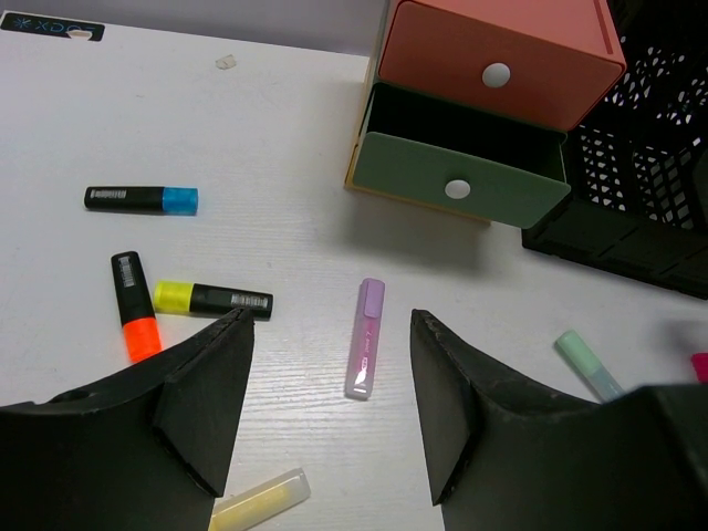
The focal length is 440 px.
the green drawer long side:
7.0 inches.
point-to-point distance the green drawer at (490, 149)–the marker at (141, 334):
14.6 inches.
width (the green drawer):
3.7 inches.
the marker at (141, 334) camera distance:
14.3 inches.
